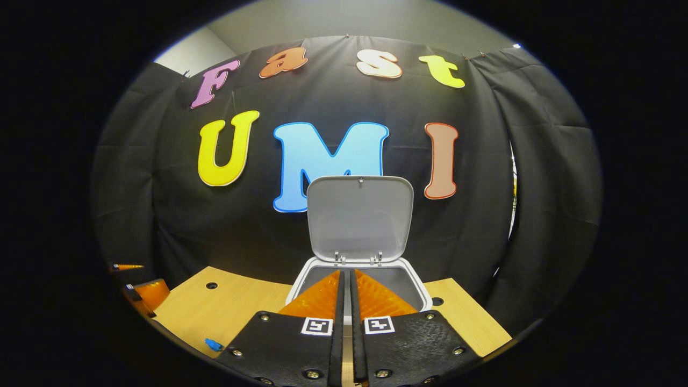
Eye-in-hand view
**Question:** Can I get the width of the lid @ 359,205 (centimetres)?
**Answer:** 19.4 cm

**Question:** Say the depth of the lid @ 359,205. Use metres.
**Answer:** 0.307 m

